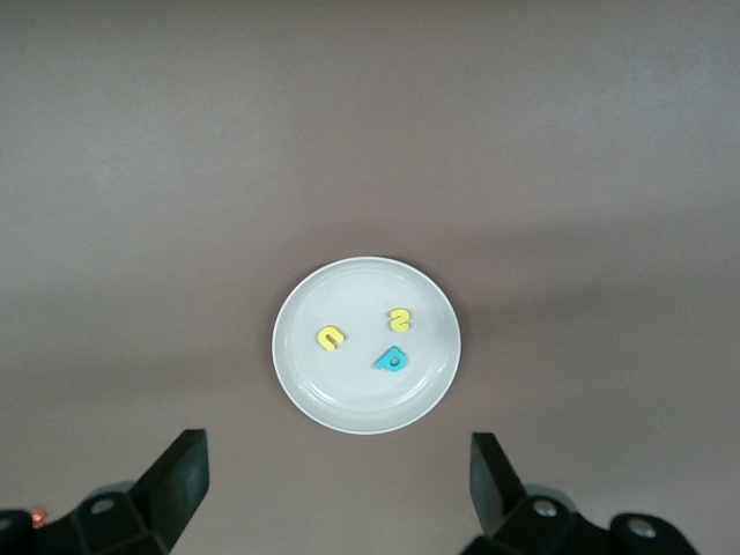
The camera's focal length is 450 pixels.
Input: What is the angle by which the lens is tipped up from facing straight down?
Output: Approx. 12 deg.
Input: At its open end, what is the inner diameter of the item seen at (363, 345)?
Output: Approx. 0.189 meters.
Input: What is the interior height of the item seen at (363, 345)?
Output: Approx. 0.017 meters.
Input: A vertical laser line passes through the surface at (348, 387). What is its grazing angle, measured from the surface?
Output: Approx. 87 deg.
